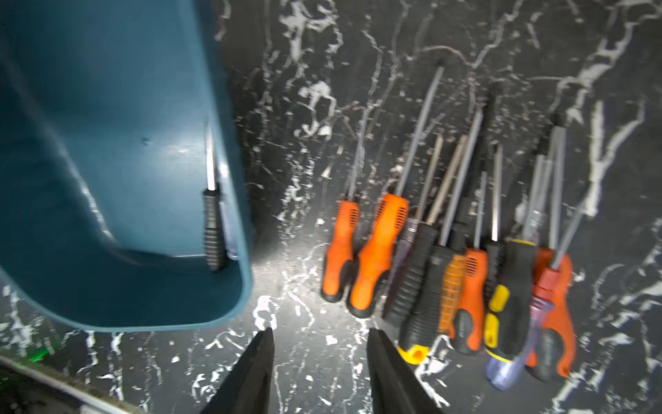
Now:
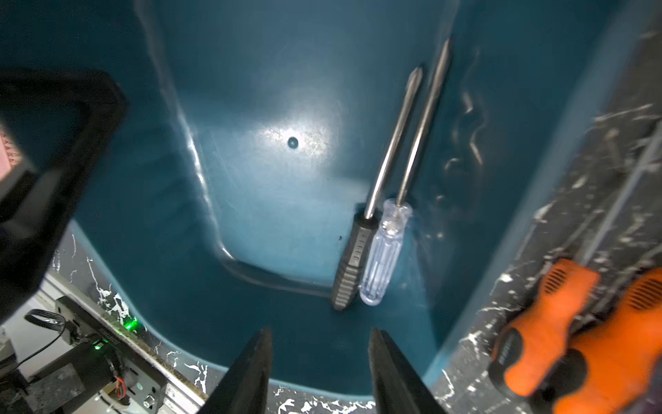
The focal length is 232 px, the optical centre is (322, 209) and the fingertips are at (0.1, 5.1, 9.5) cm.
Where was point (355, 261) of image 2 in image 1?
[211, 224]
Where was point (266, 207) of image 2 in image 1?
[140, 198]
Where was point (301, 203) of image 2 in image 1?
[166, 190]
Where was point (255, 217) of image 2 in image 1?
[133, 208]
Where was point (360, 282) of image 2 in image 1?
[223, 242]
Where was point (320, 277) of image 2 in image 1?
[198, 250]
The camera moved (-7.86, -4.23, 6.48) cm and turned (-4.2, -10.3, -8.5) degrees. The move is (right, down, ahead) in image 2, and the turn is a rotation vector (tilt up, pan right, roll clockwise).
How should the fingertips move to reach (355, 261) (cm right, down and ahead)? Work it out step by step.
In image 1: (211, 224)
Lens distortion: small
Without the rotation = (211, 224) rotated by (4.2, 10.3, 8.5) degrees = (259, 194)
Disparity in x = 259 - 355 = -96 px
Pixels from centre = 259 - 322 = -63 px
Depth = (focal length * move right - pixels from centre * move ahead) / disparity = (232 * (-7.86) - (-63) * 6.48) / (-96) = (-1823.52 - (-408.24)) / (-96) = -1415.28 / (-96) = 14.7 cm
Right of the camera ≈ 2.1 cm
Down from the camera ≈ 3.1 cm
Offset = (right, down, depth) - fingertips = (2.1, 3.1, 14.7) - (0.1, 5.1, 9.5) = (2.0, -2.0, 5.2) cm
Between the fingers? no
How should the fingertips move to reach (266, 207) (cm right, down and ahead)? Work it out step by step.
In image 1: (140, 198)
Lens distortion: small
Without the rotation = (140, 198) rotated by (4.2, 10.3, 8.5) degrees = (202, 162)
Disparity in x = 202 - 266 = -64 px
Pixels from centre = 202 - 322 = -120 px
Depth = (focal length * move right - pixels from centre * move ahead) / disparity = (232 * (-7.86) - (-120) * 6.48) / (-64) = (-1823.52 - (-777.6)) / (-64) = -1045.92 / (-64) = 16.3 cm
Right of the camera = (x - centre x) * depth / focal length = (266 - 322) * 16.3 / 232 = -3.9 cm
Down from the camera = (y - centre y) * depth / focal length = (207 - 209) * 16.3 / 232 = -0.1 cm
Offset = (right, down, depth) - fingertips = (-3.9, -0.1, 16.3) - (0.1, 5.1, 9.5) = (-4.0, -5.2, 6.8) cm
Between the fingers? no
